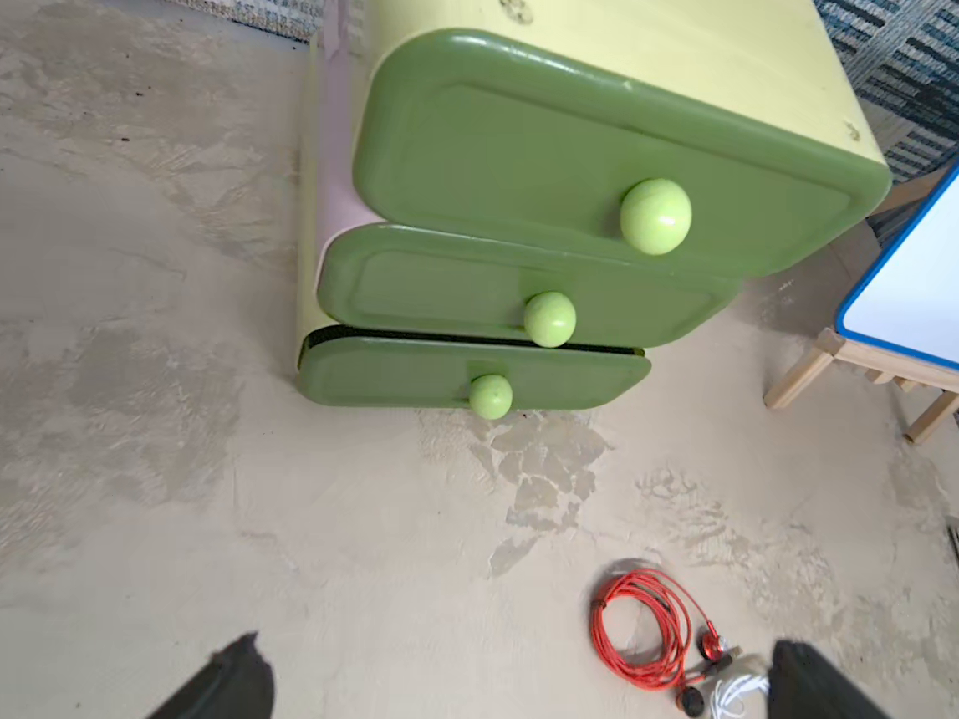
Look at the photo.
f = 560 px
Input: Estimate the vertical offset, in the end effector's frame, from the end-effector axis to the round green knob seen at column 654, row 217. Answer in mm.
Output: 43 mm up
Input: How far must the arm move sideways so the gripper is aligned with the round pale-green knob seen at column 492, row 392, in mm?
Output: 17 mm to the left
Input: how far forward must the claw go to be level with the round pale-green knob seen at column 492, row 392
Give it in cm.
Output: roughly 19.3 cm
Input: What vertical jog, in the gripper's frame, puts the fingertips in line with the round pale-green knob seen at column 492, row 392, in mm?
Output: 63 mm down
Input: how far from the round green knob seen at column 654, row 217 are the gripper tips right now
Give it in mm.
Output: roughly 131 mm
